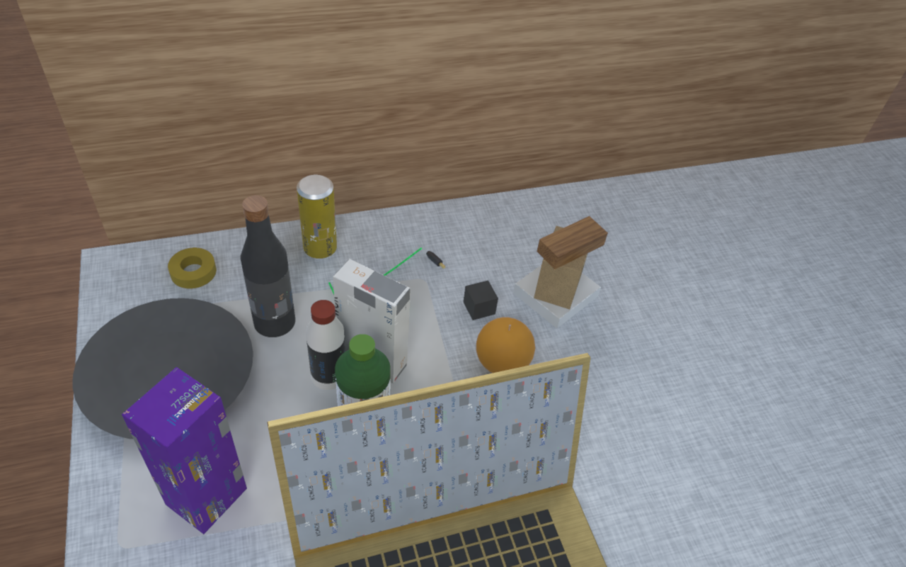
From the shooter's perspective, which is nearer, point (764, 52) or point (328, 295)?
point (328, 295)

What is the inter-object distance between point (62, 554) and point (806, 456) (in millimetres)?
1553

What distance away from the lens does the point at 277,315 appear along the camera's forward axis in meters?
1.039

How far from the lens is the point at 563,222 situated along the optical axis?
1.274m

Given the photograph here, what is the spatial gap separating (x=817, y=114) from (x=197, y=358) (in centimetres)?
144.8

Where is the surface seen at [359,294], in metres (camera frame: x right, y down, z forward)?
(-0.117, 0.014, 0.931)

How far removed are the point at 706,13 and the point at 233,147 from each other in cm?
91.2

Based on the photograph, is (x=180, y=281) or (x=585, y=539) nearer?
(x=585, y=539)

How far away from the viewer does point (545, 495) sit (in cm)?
92.8

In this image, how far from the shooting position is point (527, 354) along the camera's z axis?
1.015 metres

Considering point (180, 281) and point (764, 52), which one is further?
point (764, 52)

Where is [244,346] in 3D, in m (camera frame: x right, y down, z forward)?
(-0.288, 0.088, 1.036)

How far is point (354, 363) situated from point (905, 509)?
732mm

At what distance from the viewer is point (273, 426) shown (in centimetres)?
73.4

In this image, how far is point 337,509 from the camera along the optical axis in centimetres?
83.0

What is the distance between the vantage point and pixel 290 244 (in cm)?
119.5

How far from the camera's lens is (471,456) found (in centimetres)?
84.9
